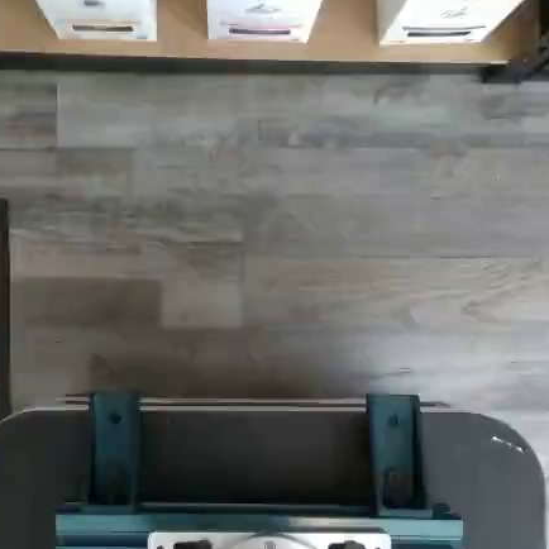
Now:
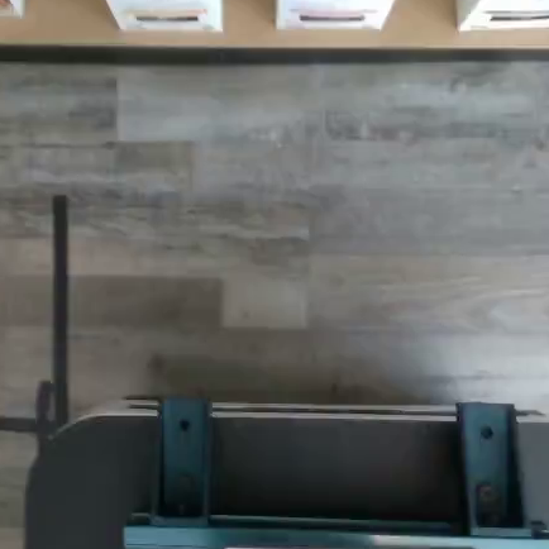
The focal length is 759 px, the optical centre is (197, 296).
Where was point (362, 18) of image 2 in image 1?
[288, 32]
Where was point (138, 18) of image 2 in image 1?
[75, 27]
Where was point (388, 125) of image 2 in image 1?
[317, 134]
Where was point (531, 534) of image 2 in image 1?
[433, 515]
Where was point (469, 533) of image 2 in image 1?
[377, 514]
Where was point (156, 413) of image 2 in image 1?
[87, 407]
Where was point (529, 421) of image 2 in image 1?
[433, 411]
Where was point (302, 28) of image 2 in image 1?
[233, 40]
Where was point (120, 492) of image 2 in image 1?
[53, 484]
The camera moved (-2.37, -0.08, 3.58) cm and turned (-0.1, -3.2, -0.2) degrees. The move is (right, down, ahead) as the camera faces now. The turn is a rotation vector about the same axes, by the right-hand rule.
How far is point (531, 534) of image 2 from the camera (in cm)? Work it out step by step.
Match in image 1: (433, 515)
Lens distortion: small
Without the rotation = (433, 515) rotated by (0.1, 3.2, 0.2) degrees = (479, 519)
Parallax in x = 479 - 531 = -52 px
Pixels from centre = 479 - 197 = 282 px
Depth = (focal length * move right - pixels from centre * move ahead) / parallax = (759 * (-2.37) - 282 * 3.58) / (-52) = (-1798.83 - 1009.56) / (-52) = -2808.39 / (-52) = 54.0 cm
